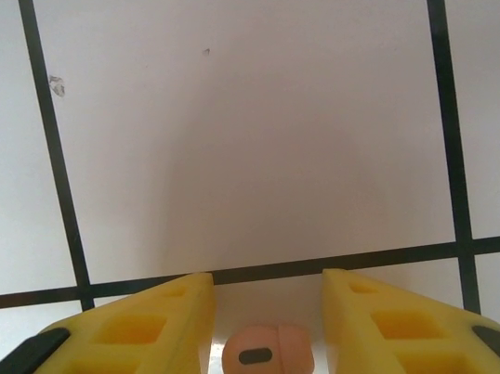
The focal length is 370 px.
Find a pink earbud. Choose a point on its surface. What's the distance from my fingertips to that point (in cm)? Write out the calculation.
Where the fingertips would meet: at (267, 290), depth ≈ 9.3 cm
Pink earbud: at (267, 351), depth ≈ 8.6 cm
Ahead = object depth - fingertip depth = 8.6 - 9.3 = -0.7 cm
Right of the fingertips ≈ 0.0 cm
Down from the fingertips ≈ 1.2 cm
Distance = sqrt(ahead^2 + right^2 + down^2) = sqrt((-0.7)^2 + 0.0^2 + 1.2^2) = 1.4 cm
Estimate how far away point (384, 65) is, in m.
0.087
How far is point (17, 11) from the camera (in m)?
0.094
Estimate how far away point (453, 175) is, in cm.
8.8
